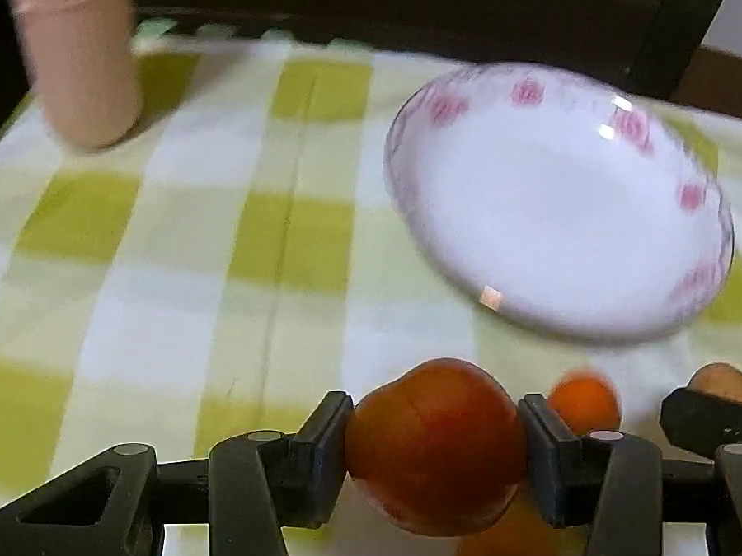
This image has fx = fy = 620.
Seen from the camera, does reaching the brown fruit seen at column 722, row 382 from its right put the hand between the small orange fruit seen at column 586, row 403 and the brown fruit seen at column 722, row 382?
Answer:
No.
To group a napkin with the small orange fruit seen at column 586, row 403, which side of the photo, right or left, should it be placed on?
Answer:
Right.
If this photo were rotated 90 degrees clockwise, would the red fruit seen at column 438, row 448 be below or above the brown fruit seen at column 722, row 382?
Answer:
Above.
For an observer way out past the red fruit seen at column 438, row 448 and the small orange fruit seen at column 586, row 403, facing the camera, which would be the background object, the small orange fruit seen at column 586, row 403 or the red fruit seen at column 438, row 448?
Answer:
The red fruit.
